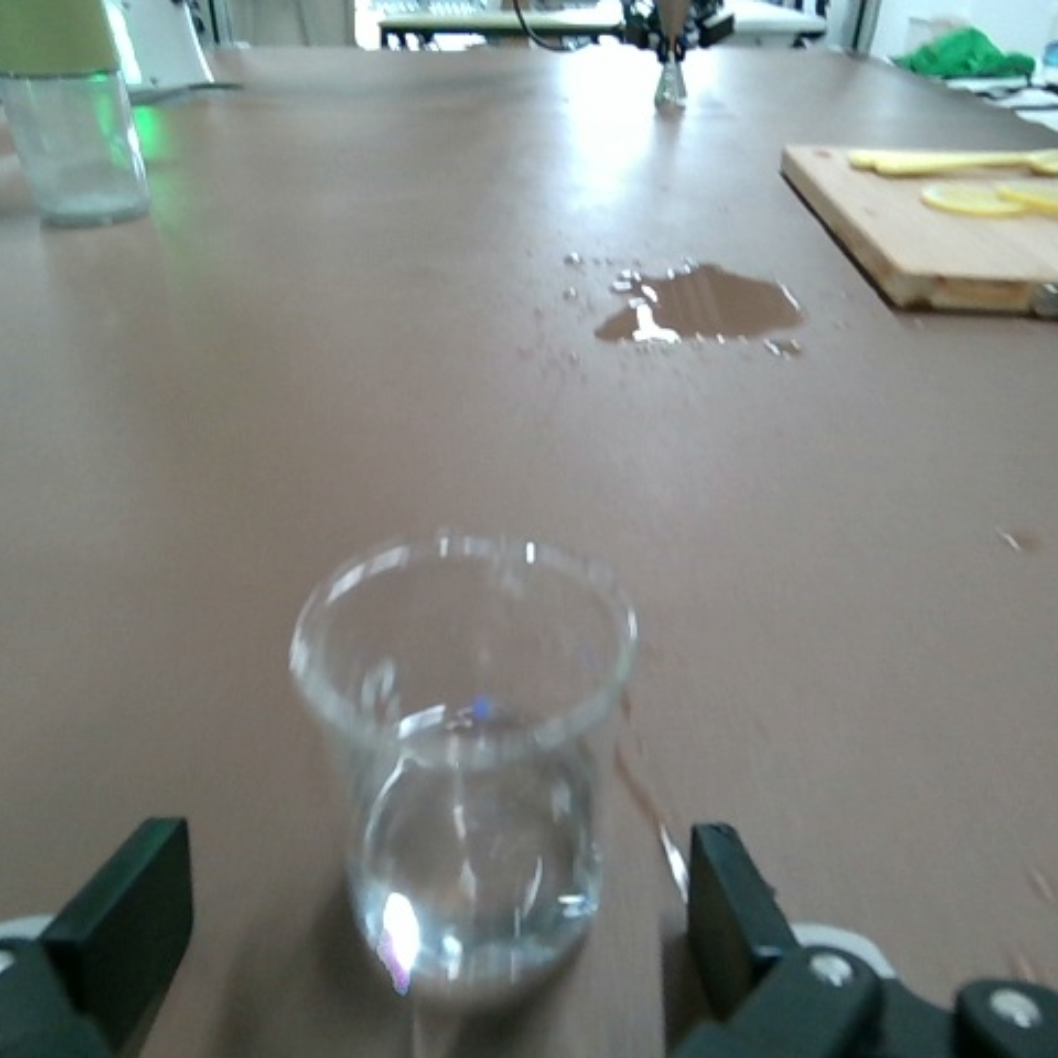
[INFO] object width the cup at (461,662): 5.4 cm
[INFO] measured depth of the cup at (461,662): 19.9 cm
